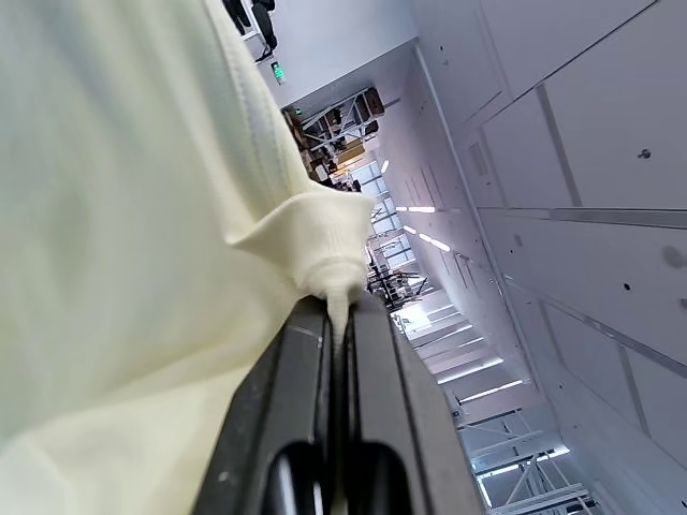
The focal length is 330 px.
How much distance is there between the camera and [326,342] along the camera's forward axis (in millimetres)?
70

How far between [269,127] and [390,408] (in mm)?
80

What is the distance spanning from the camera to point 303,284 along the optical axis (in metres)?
0.081

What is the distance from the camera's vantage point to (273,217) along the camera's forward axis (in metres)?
0.085

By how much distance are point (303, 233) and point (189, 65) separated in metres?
0.066

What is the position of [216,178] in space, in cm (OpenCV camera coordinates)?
(-3.8, -2.9, 9.9)

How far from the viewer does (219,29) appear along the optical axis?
0.095 meters

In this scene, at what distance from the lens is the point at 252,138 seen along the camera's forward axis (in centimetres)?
9.4

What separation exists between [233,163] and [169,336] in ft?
0.231

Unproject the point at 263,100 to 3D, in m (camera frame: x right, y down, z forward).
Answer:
(-0.023, -0.050, 0.093)

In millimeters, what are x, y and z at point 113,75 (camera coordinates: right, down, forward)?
(-76, -67, 108)

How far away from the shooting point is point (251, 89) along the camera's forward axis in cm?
9.4

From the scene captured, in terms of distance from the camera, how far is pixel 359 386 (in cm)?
6.1

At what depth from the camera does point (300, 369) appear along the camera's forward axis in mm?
64

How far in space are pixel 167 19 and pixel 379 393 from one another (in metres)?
0.123

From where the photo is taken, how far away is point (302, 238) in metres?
0.083
